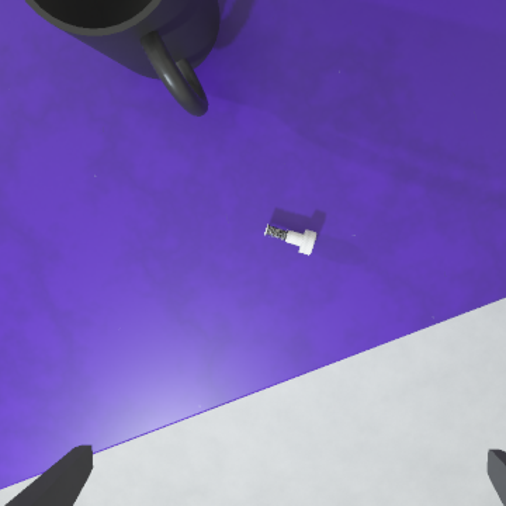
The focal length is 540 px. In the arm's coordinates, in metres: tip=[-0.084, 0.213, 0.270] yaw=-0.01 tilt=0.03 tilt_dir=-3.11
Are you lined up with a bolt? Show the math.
Bolt: at (294, 238)
Going straight down, the gripper lands at: (302, 248)
Gap right in the picture ≈ -0.005 m
Gap up in the picture ≈ 0.007 m
Picture right, in the arm's axes = (cos(yaw), sin(yaw)) = (cos(-0.01), sin(-0.01)) = (1.000, -0.010)
Picture up, in the arm's axes = (-sin(yaw), cos(yaw)) = (0.010, 1.000)
Move = gap right × picture right + gap up × picture up = -0.005 × (1.000, -0.010) + 0.007 × (0.010, 1.000) = (-0.005, 0.007) m
Goal = tip + move = (-0.084, 0.213) + (-0.005, 0.007) = (-0.089, 0.220) m
Length of the move = √((-0.005)² + 0.007²) = 0.009 m
Lined up (within 0.02 m)? 0.009 < 0.02, so yes
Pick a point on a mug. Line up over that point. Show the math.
Mug: at (125, 41)
Going straight down, the gripper lands at: (302, 248)
Gap right in the picture ≈ -0.081 m
Gap up in the picture ≈ 0.106 m
Picture right, in the arm's axes = (cos(yaw), sin(yaw)) = (cos(-0.01), sin(-0.01)) = (1.000, -0.010)
Picture up, in the arm's axes = (-sin(yaw), cos(yaw)) = (0.010, 1.000)
Move = gap right × picture right + gap up × picture up = -0.081 × (1.000, -0.010) + 0.106 × (0.010, 1.000) = (-0.080, 0.107) m
Goal = tip + move = (-0.084, 0.213) + (-0.080, 0.107) = (-0.164, 0.320) m
Length of the move = √((-0.080)² + 0.107²) = 0.134 m
Lined up already (within 0.02 m)? 0.134 ≥ 0.02, so no
